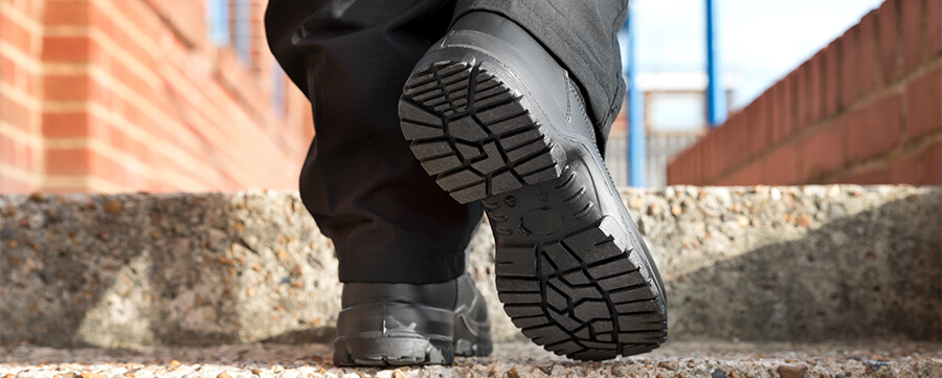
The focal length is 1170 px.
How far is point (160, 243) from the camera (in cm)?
130.6
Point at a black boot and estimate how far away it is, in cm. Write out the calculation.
Position in the image: (534, 189)
Edges: (449, 35), (625, 352)
Span in pixels = √((625 - 449)² + (352 - 35)²) = 363 px
Actual span ≈ 28.0 cm
Depth = focal length × actual span / span in pixels = 1170 × 28.0 / 363 = 90.2 cm
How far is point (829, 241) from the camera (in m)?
1.31
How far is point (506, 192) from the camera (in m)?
0.90
